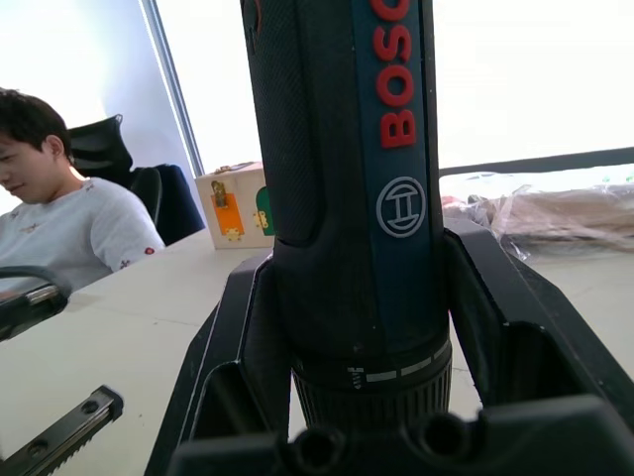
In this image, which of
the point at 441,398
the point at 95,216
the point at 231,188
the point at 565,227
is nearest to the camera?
the point at 441,398

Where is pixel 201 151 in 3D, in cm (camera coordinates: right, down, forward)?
(-31.5, -22.6, 104.2)

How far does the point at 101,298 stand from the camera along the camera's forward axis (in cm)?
49.5

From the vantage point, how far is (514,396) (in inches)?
2.39

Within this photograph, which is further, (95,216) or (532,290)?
(95,216)

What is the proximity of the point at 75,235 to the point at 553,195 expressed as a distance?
952mm

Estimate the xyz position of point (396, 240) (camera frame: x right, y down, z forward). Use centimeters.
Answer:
(1.4, 0.1, 7.0)

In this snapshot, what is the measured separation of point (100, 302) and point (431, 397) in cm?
50.4

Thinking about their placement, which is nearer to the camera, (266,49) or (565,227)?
(266,49)

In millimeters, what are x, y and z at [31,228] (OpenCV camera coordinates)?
(-682, -15, 907)

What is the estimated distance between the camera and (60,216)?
2.952 feet

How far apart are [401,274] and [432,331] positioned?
0.016 m

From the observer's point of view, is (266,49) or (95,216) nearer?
(266,49)

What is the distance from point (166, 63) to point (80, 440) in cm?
106.9

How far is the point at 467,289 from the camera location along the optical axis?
0.071 metres

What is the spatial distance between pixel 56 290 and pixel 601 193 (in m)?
0.515

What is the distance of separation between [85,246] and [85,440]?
0.870 meters

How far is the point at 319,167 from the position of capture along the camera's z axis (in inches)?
2.62

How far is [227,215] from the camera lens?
0.645 metres

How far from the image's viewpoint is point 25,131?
33.76 inches

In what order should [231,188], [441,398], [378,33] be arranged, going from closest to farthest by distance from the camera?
1. [378,33]
2. [441,398]
3. [231,188]

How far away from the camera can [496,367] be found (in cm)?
6.1

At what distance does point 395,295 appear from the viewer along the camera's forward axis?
0.239ft
